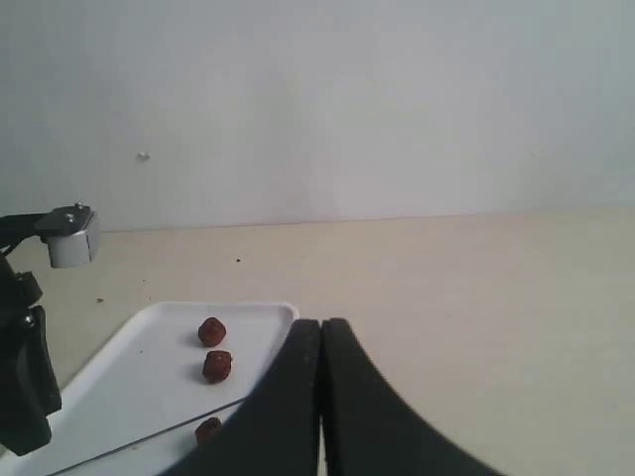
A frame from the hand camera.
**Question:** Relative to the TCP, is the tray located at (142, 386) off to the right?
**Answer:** nope

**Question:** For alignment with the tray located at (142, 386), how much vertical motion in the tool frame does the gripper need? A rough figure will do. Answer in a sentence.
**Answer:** In the eye-in-hand camera, the up/down gap between the gripper's aim and the tray located at (142, 386) is 21 centimeters down.

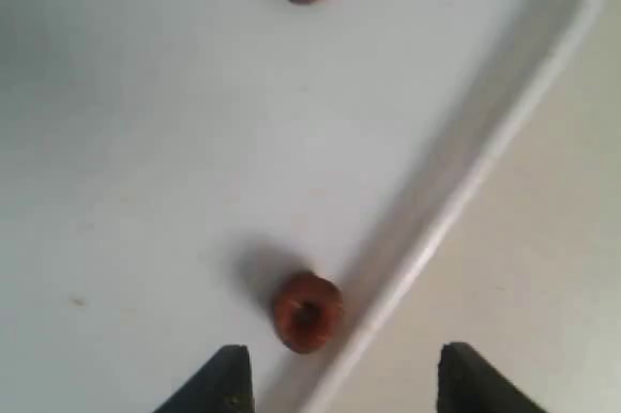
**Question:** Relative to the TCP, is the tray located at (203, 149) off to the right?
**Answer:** nope

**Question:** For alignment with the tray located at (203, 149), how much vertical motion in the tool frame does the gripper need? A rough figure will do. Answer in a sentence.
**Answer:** In the eye-in-hand camera, the up/down gap between the gripper's aim and the tray located at (203, 149) is 4 centimeters up.

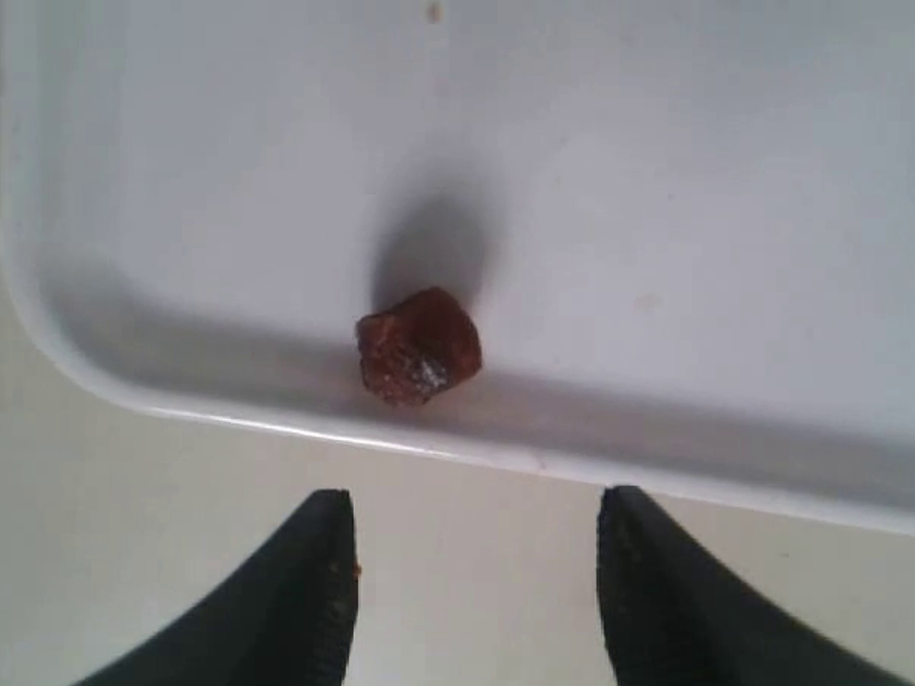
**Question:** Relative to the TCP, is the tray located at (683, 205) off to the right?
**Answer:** yep

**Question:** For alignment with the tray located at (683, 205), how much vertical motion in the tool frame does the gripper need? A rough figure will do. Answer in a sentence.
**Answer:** In the eye-in-hand camera, the up/down gap between the gripper's aim and the tray located at (683, 205) is 4 centimeters up.

